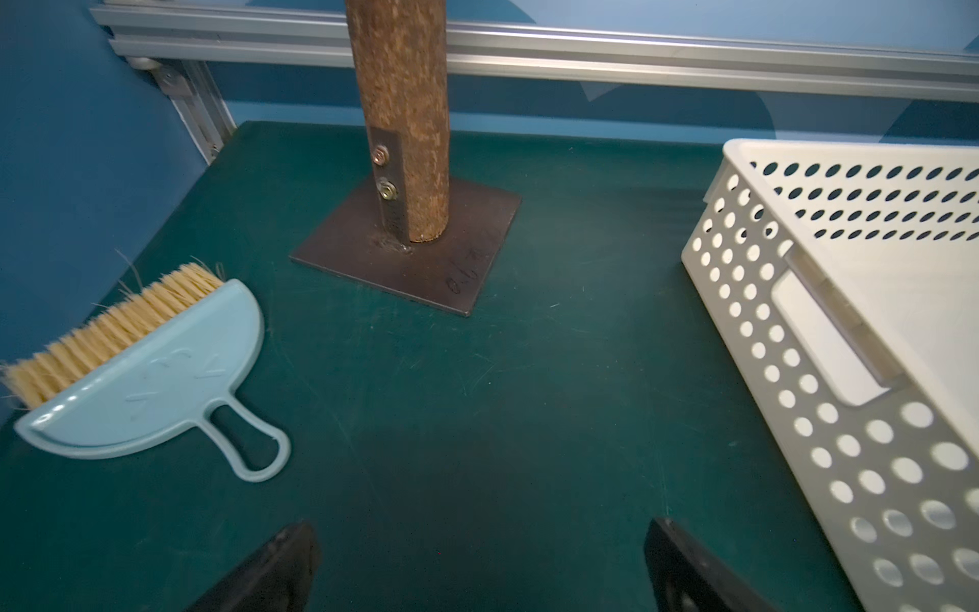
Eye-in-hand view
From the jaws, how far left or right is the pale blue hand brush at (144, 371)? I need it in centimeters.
18.4 cm to the left or so.
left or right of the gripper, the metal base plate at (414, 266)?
Left, that's it.
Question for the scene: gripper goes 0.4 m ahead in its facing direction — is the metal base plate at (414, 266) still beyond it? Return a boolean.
False
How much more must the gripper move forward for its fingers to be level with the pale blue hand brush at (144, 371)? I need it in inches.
About 3.8 in along the axis.
